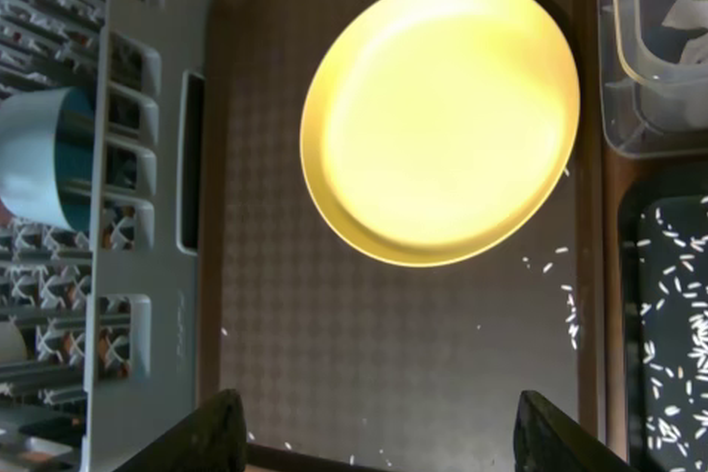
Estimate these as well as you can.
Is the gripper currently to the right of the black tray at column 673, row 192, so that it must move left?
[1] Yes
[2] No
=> 2
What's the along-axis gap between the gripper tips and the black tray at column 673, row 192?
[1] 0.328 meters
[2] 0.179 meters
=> 2
